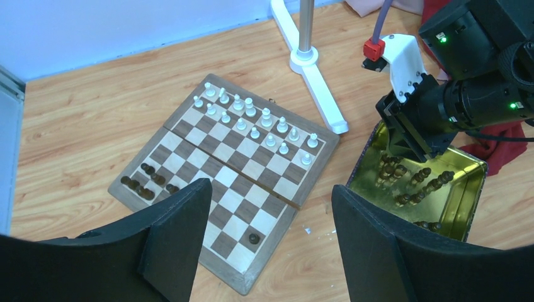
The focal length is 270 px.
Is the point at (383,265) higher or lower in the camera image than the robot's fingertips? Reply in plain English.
The point at (383,265) is lower in the camera image.
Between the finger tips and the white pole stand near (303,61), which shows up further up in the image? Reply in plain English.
The white pole stand near (303,61) is further up in the image.
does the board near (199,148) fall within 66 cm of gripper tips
yes
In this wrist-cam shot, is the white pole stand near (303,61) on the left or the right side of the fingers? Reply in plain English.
Right, as far as I can tell.
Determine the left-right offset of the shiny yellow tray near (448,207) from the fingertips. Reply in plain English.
Close to 28.0 cm to the right.
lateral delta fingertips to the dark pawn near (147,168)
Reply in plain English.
I'd say 20.6 cm to the left.
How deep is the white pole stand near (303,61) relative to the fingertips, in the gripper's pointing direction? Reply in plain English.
About 40.7 cm along the axis.
